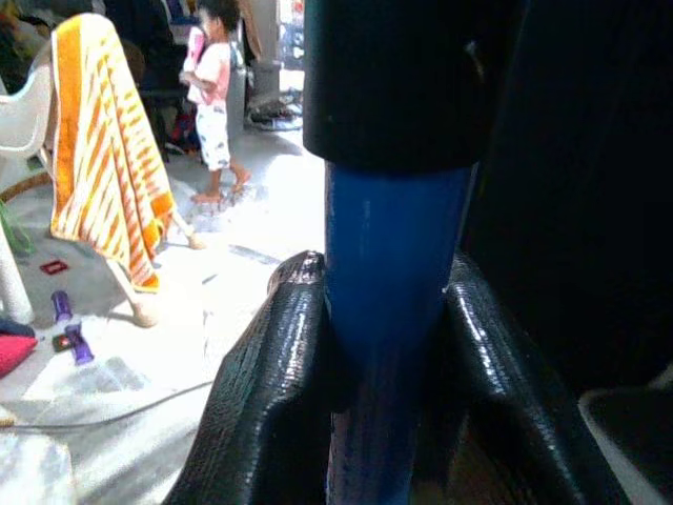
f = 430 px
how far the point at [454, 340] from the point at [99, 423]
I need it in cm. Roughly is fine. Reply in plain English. Roughly 115 centimeters in a straight line.
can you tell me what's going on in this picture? a gripper is holding a blue and black cylindrical object up close, while a child stands in the background of a cluttered, brightly lit room near a chair with a towel on it.
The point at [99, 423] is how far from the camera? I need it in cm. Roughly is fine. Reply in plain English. Depth: 99 centimeters.
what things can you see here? i can see a blue cylinder with a black top, dark gripper fingers, a striped towel over a white plastic chair, a child, a cable and some small purple items on the floor.
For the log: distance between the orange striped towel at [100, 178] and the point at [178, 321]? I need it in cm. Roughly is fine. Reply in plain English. I get 47 centimeters.
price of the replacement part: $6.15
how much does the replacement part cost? the replacement part costs $6.15.
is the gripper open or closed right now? it's closed around a blue cylinder-shaped object.
